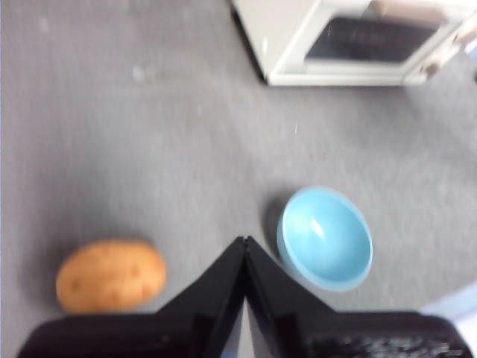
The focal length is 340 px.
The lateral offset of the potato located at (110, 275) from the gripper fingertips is 11.6 cm to the left.
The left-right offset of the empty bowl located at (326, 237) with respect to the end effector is 10.8 cm to the right.
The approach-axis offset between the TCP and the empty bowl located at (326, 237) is 28.8 cm.
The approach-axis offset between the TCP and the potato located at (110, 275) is 14.1 cm.
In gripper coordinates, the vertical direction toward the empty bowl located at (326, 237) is down.
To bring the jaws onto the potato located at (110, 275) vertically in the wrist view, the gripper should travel 11.0 cm down.
